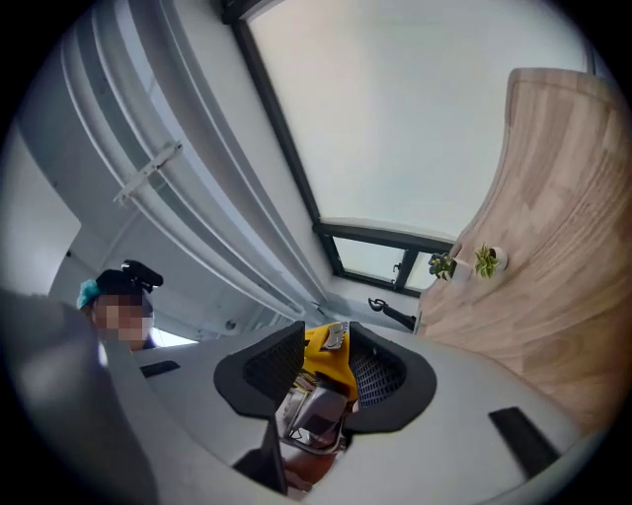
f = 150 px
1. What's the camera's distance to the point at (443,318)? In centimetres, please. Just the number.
53.0
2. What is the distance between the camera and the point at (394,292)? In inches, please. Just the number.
69.0
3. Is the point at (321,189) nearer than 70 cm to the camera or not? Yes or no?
no
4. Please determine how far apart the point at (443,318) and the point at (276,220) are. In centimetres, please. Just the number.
119.7
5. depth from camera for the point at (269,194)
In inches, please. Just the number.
34.2
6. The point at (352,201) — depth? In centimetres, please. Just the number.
109.8
